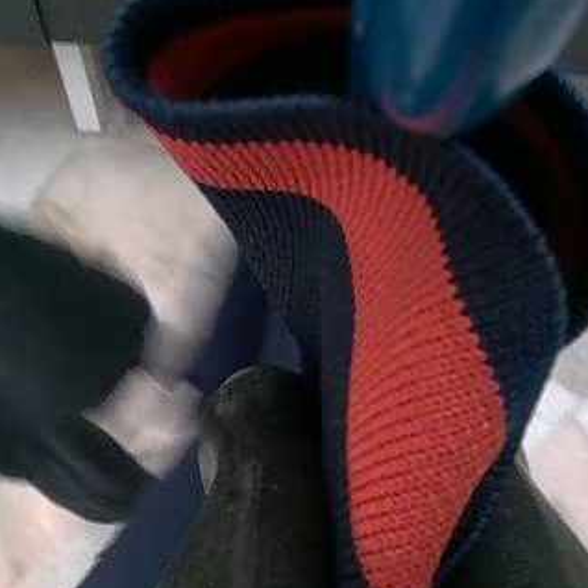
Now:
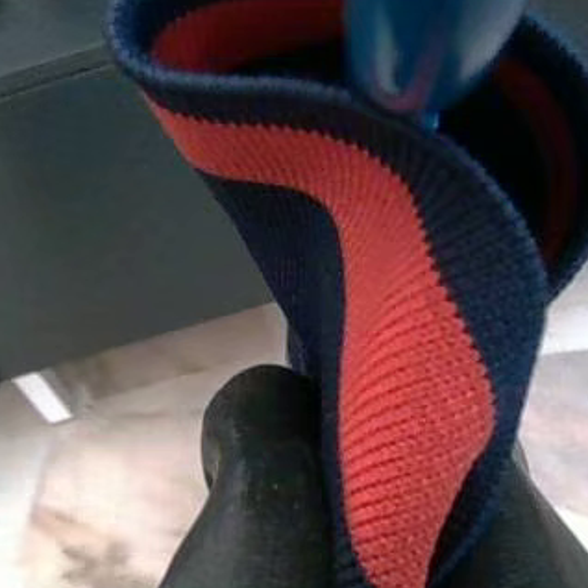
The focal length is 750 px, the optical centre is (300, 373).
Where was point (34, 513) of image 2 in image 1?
[36, 201]
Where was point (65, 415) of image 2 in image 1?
[95, 127]
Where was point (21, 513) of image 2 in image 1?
[24, 197]
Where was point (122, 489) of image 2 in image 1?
[127, 207]
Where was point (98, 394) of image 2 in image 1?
[132, 121]
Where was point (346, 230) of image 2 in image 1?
on the gripper
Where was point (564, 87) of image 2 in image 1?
on the gripper
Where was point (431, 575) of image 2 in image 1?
on the gripper
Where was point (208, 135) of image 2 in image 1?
on the gripper
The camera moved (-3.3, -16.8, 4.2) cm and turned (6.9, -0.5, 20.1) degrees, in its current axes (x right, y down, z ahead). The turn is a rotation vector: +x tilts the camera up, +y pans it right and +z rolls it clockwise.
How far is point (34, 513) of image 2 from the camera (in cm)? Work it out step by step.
In image 1: (36, 201)
Lens distortion: small
Without the rotation = (36, 201) rotated by (-6.9, 0.5, -20.1) degrees = (20, 390)
Disparity in y = 390 - 513 = -123 px
Pixels from centre = 390 - 373 = 17 px
Depth = (focal length * move down - pixels from centre * move ahead) / disparity = (750 * (-16.8) - 17 * 4.2) / (-123) = (-12600 - 71.4) / (-123) = -12671.4 / (-123) = 103.0 cm
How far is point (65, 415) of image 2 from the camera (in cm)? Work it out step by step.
In image 1: (95, 127)
Lens distortion: small
Without the rotation = (95, 127) rotated by (-6.9, 0.5, -20.1) degrees = (52, 303)
Disparity in y = 303 - 415 = -112 px
Pixels from centre = 303 - 373 = -70 px
Depth = (focal length * move down - pixels from centre * move ahead) / disparity = (750 * (-16.8) - (-70) * 4.2) / (-112) = (-12600 - (-294)) / (-112) = -12306 / (-112) = 109.9 cm
